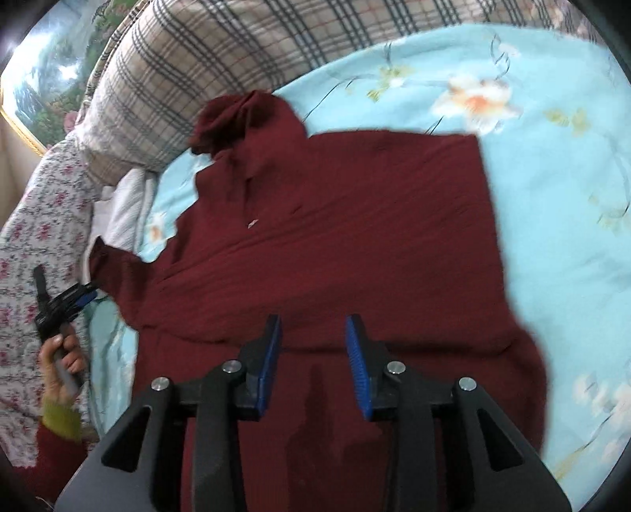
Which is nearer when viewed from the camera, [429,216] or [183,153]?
[429,216]

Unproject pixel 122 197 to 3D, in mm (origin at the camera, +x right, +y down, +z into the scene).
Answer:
(-499, -167, 476)

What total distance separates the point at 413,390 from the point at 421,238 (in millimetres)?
110

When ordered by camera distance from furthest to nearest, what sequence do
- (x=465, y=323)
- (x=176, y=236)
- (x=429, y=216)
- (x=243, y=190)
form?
(x=176, y=236) > (x=243, y=190) > (x=429, y=216) > (x=465, y=323)

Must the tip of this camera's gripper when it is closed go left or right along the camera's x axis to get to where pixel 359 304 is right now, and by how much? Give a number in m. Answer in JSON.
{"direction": "right", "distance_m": 0.030}

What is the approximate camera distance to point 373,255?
0.167 m

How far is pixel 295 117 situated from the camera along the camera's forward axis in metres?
0.291

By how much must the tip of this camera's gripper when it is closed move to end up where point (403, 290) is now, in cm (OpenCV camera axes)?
(5.5, -1.8, 1.4)

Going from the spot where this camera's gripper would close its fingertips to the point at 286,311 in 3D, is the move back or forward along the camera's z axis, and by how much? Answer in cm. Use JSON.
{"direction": "forward", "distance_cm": 5.6}

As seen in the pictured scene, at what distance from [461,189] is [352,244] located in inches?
3.71

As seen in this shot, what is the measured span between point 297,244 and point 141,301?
31.2cm

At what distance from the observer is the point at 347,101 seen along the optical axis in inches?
10.45

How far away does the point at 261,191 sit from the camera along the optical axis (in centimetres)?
28.2

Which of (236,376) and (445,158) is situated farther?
(445,158)

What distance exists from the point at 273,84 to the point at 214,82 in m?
0.112

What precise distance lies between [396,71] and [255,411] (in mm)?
366

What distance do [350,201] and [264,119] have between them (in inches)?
8.33

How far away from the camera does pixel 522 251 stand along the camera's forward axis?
11.1cm

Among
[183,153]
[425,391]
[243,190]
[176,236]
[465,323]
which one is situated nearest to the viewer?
[425,391]

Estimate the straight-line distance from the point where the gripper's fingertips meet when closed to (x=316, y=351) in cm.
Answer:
4.5

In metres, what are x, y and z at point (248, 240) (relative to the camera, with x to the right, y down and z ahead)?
(-0.067, -0.022, 0.247)

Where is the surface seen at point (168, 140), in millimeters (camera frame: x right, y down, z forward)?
(-327, -274, 430)

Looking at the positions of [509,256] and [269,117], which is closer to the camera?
[509,256]

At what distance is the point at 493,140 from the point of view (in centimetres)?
14.9

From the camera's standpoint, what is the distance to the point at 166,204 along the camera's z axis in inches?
17.08

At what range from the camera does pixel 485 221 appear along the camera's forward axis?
5.05 inches

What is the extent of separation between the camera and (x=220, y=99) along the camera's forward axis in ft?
1.060
